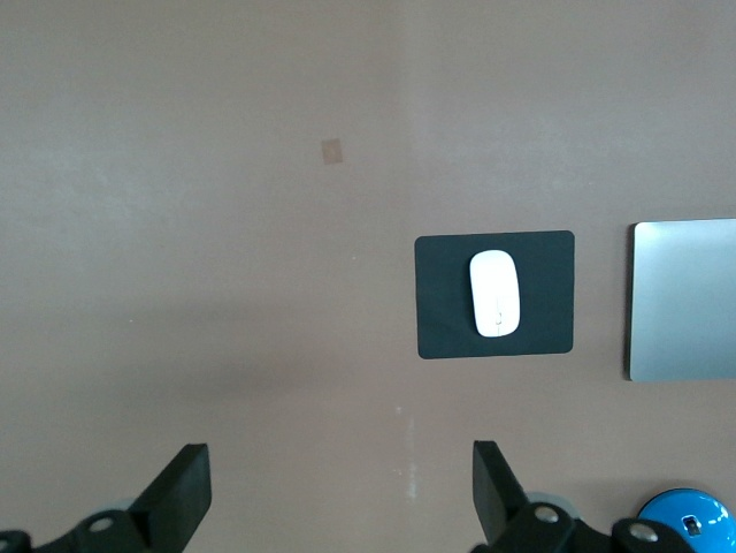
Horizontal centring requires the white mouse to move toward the left.
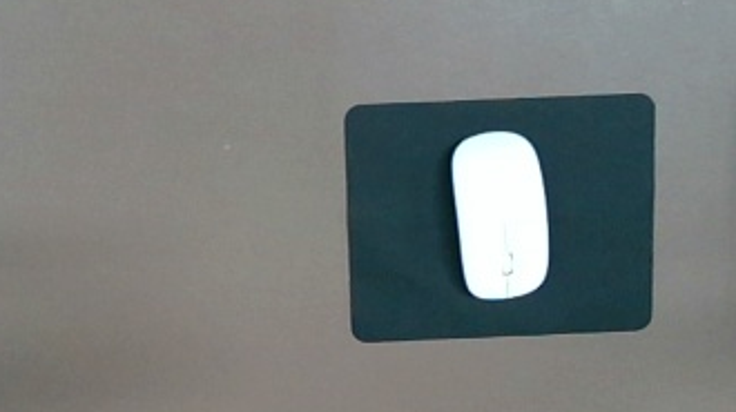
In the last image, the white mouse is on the right.
